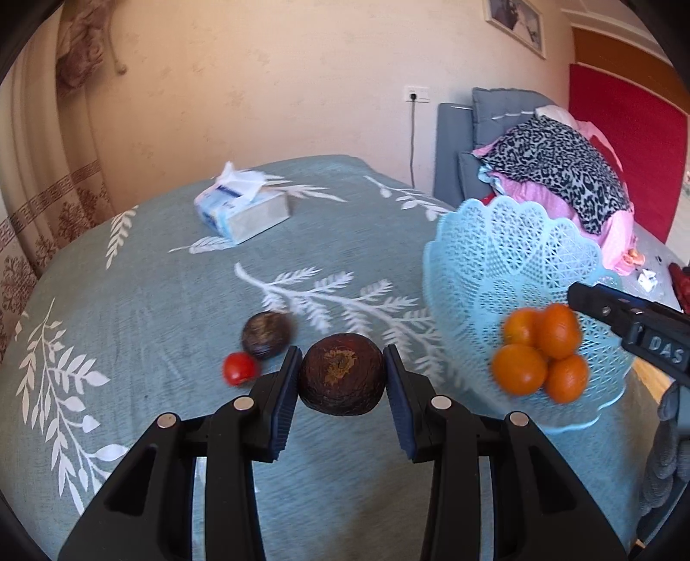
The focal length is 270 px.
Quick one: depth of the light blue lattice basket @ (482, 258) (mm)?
249
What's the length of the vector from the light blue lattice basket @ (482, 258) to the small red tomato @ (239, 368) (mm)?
247
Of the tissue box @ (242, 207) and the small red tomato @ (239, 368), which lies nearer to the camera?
small red tomato
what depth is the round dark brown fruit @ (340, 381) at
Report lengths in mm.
102
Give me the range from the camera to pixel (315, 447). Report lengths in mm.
148
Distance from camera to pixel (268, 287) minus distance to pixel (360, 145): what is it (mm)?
-918
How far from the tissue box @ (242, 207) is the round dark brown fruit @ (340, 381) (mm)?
269
